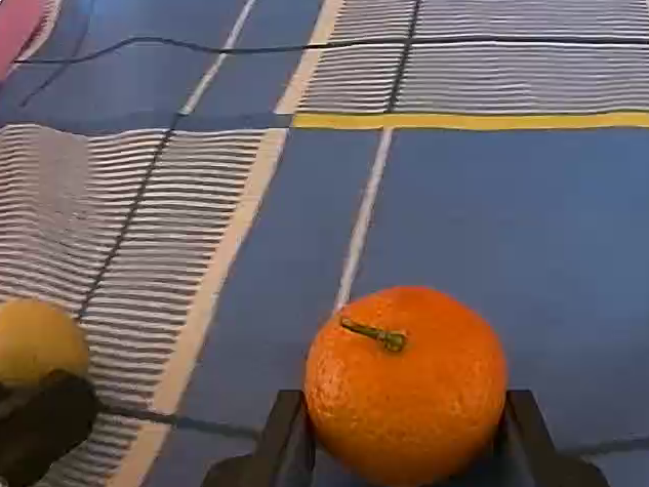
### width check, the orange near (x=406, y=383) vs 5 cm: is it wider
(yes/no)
no

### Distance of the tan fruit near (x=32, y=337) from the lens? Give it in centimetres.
13.1 cm

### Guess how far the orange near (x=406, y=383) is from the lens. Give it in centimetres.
10.3 cm

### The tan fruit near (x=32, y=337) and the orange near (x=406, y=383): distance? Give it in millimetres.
93 mm

